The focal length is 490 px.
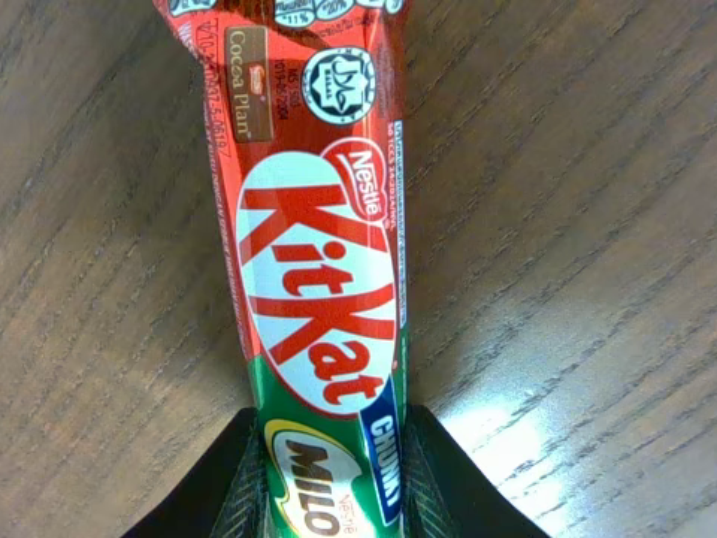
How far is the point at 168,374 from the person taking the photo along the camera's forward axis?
0.321 ft

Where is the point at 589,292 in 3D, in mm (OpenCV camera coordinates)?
(39, 4, 85)

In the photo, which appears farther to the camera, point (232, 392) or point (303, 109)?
point (232, 392)

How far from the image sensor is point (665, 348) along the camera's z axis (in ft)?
0.288

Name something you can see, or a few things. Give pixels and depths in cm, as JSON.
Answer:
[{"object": "KitKat bar", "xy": [318, 284], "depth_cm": 7.1}]

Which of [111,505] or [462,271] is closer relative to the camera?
[462,271]

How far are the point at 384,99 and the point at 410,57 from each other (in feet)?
0.045

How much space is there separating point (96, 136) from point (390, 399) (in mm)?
68

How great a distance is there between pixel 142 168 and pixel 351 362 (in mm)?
50

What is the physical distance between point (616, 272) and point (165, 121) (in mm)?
81

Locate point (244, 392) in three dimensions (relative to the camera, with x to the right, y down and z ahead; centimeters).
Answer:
(-2.3, 2.5, 9.8)

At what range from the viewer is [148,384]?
0.325 feet

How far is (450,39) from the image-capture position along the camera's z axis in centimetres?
7.4

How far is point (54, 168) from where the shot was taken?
0.085 m

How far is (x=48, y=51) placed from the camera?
7.8 centimetres

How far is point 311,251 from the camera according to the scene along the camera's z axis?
0.070 meters

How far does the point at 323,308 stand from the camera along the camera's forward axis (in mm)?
72

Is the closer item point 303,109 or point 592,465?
point 303,109
